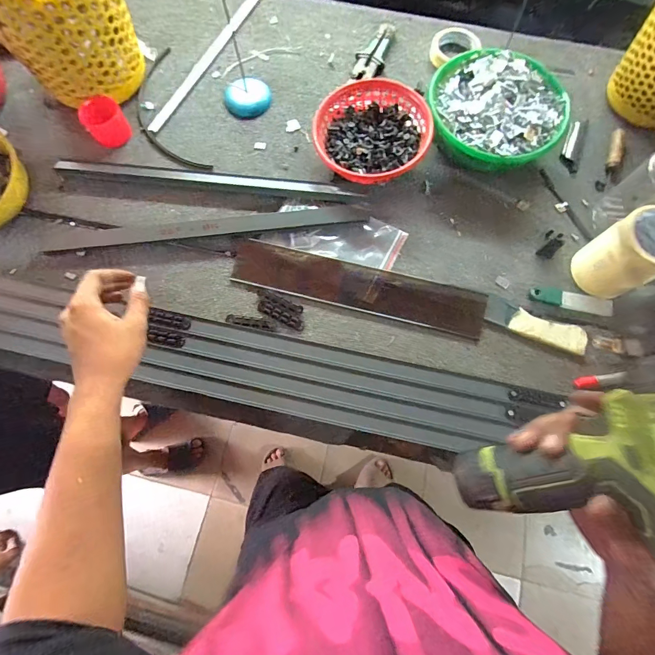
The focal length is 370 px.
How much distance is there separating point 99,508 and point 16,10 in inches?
25.82

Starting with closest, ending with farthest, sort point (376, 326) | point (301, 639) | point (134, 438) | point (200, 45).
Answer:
point (301, 639) → point (376, 326) → point (200, 45) → point (134, 438)

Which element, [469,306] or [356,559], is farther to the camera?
[469,306]

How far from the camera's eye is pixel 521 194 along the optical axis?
63.7 cm

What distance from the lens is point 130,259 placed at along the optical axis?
607 millimetres

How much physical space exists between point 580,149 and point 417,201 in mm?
313

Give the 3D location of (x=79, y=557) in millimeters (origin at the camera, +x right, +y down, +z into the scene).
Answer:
(-219, 203, 324)

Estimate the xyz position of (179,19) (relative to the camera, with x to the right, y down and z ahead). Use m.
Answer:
(-0.299, -0.625, 0.746)

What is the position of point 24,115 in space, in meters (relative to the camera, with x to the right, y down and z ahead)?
(-0.558, -0.390, 0.676)

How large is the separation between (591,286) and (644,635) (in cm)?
43.9

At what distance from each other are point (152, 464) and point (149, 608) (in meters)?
0.472

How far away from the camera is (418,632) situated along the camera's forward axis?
241 mm

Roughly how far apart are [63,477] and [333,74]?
0.766 meters

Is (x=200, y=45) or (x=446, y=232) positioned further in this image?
(x=200, y=45)

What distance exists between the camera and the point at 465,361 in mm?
569

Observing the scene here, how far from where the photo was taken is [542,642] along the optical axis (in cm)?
25.0

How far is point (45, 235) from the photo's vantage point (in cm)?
62.3

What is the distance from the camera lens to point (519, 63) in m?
0.601

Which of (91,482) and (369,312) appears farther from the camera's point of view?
(369,312)

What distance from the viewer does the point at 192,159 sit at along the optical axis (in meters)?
0.660

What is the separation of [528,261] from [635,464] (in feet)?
1.440

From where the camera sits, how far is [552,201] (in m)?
0.626

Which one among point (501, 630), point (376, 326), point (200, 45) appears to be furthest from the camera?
point (200, 45)
